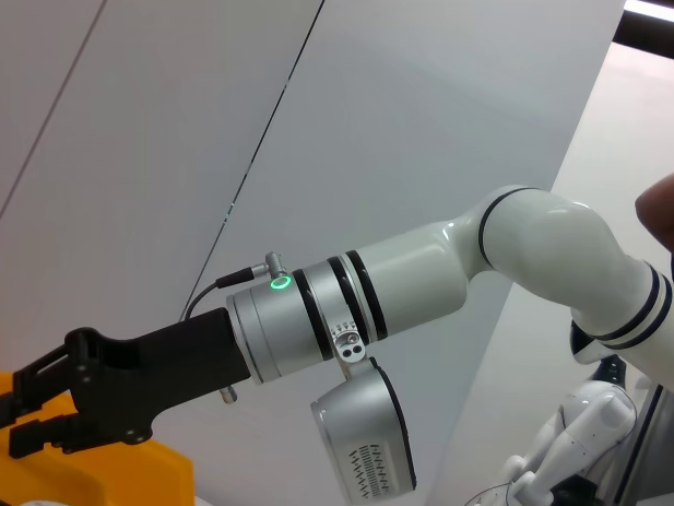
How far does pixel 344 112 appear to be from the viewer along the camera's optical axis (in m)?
0.946

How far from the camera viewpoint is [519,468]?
2039 mm

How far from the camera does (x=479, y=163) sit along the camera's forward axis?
0.906 m

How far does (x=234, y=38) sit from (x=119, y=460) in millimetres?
494

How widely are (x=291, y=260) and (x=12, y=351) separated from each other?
39.3cm

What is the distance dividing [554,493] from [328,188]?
1362 millimetres

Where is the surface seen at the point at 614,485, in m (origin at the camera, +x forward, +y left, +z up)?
(1.924, -0.789, -0.664)

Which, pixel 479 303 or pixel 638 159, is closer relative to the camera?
pixel 479 303

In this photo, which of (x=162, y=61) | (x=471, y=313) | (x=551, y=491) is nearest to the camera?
(x=162, y=61)

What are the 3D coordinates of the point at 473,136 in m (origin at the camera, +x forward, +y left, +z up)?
(0.913, -0.186, 0.160)

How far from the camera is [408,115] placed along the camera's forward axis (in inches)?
36.73

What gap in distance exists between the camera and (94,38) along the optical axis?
1.888 feet

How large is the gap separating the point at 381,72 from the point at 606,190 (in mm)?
1847

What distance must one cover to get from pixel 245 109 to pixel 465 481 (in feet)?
6.379

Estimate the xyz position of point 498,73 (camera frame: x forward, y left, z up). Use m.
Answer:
(0.924, -0.222, 0.246)

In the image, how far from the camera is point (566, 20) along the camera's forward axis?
92.1cm

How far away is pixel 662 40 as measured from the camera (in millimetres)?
2489

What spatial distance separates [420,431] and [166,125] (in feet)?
1.605

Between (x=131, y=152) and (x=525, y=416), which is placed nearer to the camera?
(x=131, y=152)

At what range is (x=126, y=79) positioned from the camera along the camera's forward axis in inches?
25.00

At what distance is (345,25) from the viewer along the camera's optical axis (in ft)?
3.174

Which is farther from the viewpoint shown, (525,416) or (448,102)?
(525,416)

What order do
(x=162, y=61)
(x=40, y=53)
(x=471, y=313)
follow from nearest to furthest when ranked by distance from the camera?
(x=40, y=53)
(x=162, y=61)
(x=471, y=313)
